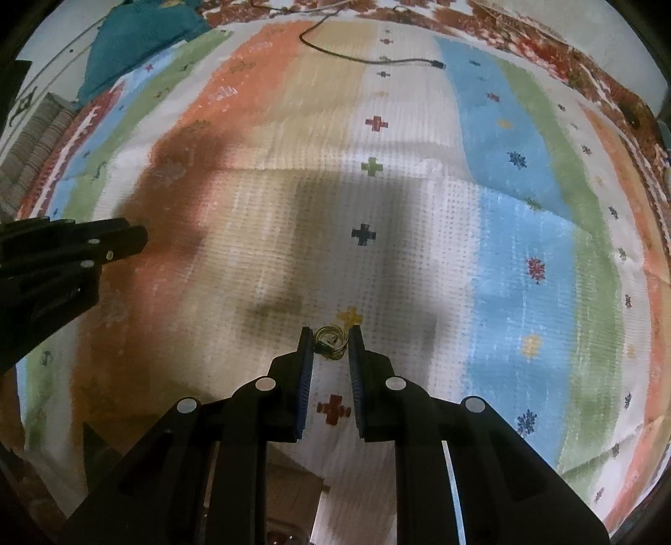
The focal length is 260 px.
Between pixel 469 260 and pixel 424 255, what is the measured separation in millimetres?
33

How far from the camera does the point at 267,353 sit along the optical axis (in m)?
0.149

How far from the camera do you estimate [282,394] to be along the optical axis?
0.244 feet

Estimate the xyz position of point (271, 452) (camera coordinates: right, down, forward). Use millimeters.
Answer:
(-39, 111, 129)

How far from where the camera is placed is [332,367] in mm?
145

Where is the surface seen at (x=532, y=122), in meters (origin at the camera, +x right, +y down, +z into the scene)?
(0.251, -0.193, 0.211)

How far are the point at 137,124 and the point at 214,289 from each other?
293 millimetres

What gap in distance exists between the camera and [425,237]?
16.4 centimetres

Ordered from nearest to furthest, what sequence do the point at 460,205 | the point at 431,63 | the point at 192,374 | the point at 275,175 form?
the point at 192,374, the point at 460,205, the point at 275,175, the point at 431,63

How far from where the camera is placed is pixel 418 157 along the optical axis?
183 millimetres

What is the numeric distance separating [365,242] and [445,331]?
0.253 feet

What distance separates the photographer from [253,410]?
6.3cm

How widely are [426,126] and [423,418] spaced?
23.1 centimetres

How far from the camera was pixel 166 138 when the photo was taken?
0.688 feet

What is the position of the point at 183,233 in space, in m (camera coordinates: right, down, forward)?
(-0.119, -0.032, 0.176)

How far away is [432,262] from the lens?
16.0 centimetres

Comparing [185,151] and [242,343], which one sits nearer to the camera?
[242,343]

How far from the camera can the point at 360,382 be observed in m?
0.081

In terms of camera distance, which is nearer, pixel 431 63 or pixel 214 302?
pixel 214 302

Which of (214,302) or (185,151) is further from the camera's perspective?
(185,151)

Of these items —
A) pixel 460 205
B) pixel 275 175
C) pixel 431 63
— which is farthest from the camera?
pixel 431 63

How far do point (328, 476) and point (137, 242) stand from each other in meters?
0.185

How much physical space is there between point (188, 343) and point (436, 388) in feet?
0.531
